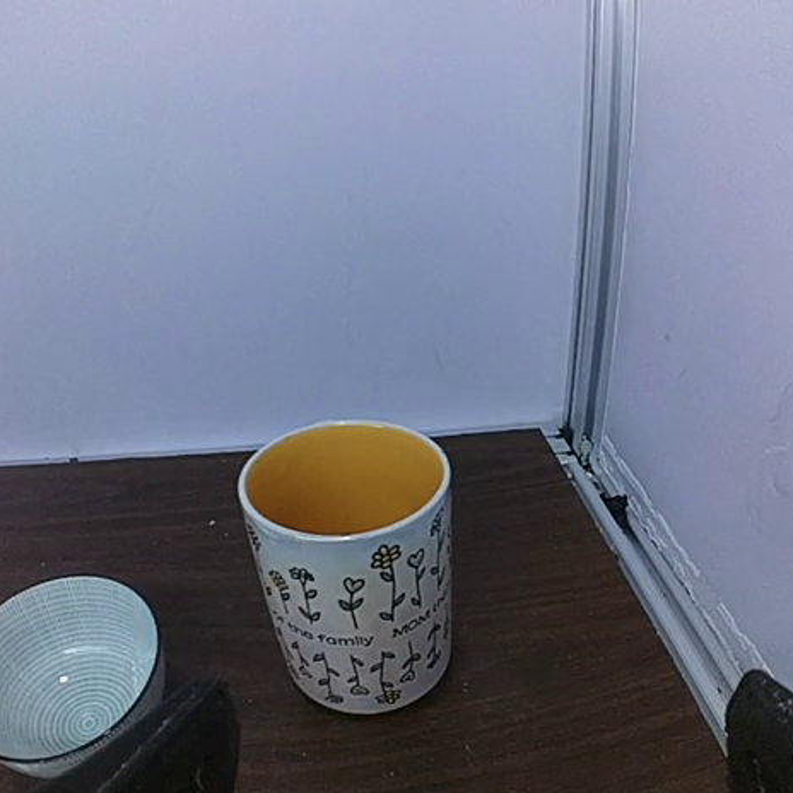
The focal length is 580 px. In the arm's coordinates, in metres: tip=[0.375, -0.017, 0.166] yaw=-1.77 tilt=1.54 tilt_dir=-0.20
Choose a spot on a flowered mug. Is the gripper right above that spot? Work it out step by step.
Flowered mug: pixel (351, 564)
Where the gripper would land: below the picture
Offset right in the picture ≈ -0.045 m
Offset up in the picture ≈ 0.097 m
Picture right, in the arm's axes = (cos(yaw), sin(yaw)) = (cos(-1.77), sin(-1.77)) = (-0.198, -0.980)
Picture up, in the arm's axes = (-sin(yaw), cos(yaw)) = (0.980, -0.198)
Move = offset right * picture right + offset up * picture up = -0.045 * (-0.198, -0.980) + 0.097 * (0.980, -0.198) = (0.104, 0.025) m
Target = tip + move = (0.375, -0.017) + (0.104, 0.025) = (0.479, 0.008) m
Length of the move = sqrt(0.104^2 + 0.025^2) = 0.107 m
Lined up (within 0.02 m)? 0.107 >= 0.02, so no
